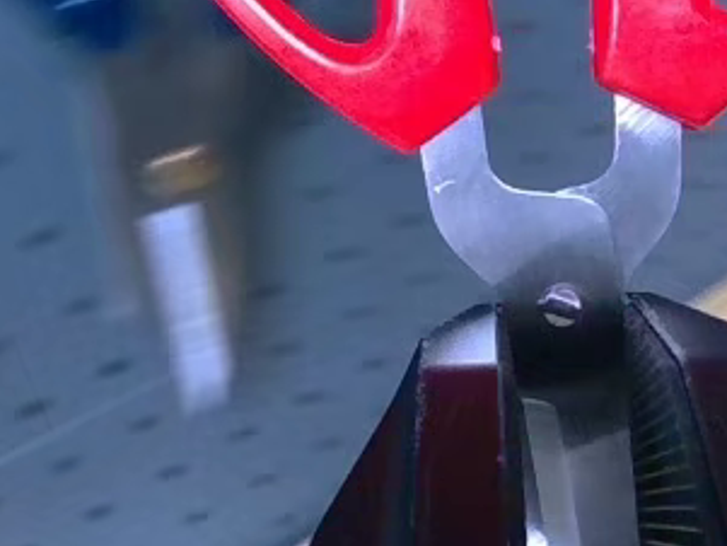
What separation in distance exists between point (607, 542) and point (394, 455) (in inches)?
1.45

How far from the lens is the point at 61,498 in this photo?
1.067ft

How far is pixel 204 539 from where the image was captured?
14.09 inches

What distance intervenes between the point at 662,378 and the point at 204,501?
289mm

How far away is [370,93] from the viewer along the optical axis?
0.092 meters

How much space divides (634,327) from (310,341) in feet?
0.775

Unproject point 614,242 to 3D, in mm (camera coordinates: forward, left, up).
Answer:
(95, -25, 3)

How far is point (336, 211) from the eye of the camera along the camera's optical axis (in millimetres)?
295

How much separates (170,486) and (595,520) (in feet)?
0.861

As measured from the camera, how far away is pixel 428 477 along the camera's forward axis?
0.068 m

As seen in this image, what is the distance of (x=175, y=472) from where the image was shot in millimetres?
337

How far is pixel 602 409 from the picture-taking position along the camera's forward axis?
9.8cm

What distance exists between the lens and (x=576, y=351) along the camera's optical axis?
0.097 m

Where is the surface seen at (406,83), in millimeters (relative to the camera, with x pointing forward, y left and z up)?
(91, -4, 18)

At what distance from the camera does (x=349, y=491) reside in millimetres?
72

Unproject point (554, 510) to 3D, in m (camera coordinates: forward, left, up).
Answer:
(0.099, -0.020, -0.025)
